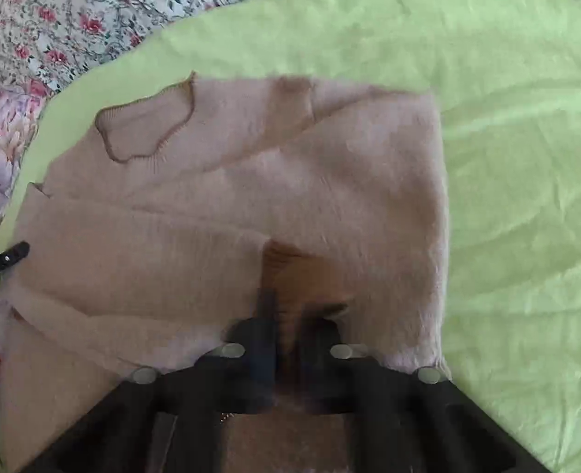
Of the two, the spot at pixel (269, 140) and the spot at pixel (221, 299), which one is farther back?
spot at pixel (269, 140)
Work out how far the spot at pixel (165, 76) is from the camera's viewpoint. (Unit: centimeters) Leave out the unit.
26.0
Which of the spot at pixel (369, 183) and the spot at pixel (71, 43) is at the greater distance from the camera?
spot at pixel (71, 43)
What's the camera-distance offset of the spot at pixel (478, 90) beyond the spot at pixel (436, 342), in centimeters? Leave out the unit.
5.0
